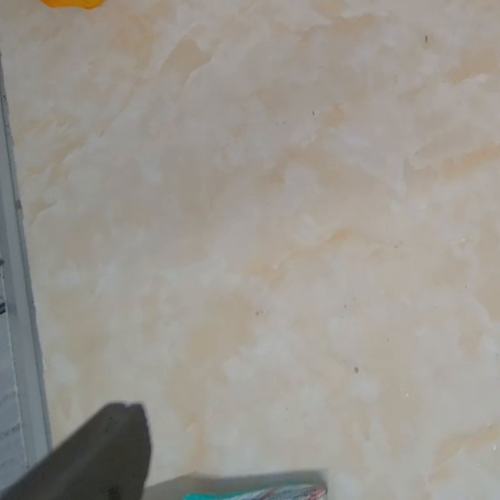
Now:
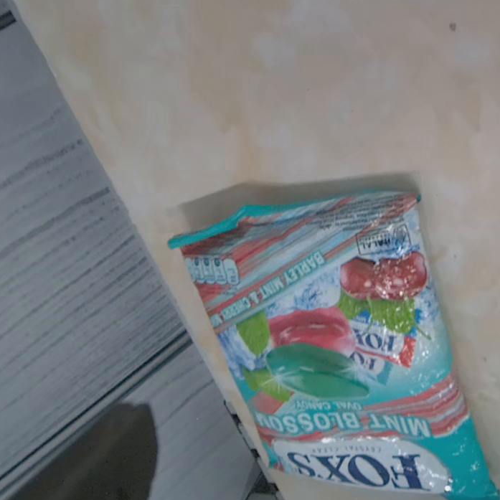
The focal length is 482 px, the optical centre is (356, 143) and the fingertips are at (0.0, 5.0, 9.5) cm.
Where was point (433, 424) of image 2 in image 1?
out of view
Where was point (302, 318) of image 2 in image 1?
out of view
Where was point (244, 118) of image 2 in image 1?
[204, 419]
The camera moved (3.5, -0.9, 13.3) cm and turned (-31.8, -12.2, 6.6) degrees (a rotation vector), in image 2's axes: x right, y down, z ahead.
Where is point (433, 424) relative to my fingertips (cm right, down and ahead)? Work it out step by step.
In image 1: out of view, so can't triangulate
Estimated depth ~ 20.8 cm
Right of the camera ~ 3.3 cm
Down from the camera ~ 11.3 cm
From the fingertips = (right, down, depth) - fingertips = (3.3, 11.3, 20.8) - (0.0, 5.0, 9.5) = (3.3, 6.3, 11.3) cm
Between the fingers? no
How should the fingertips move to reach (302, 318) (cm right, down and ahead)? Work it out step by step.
In image 1: out of view, so can't triangulate
Estimated depth ~ 21.2 cm
Right of the camera ~ -2.4 cm
Down from the camera ~ 7.2 cm
From the fingertips = (right, down, depth) - fingertips = (-2.4, 7.2, 21.2) - (0.0, 5.0, 9.5) = (-2.4, 2.2, 11.7) cm
Between the fingers? no
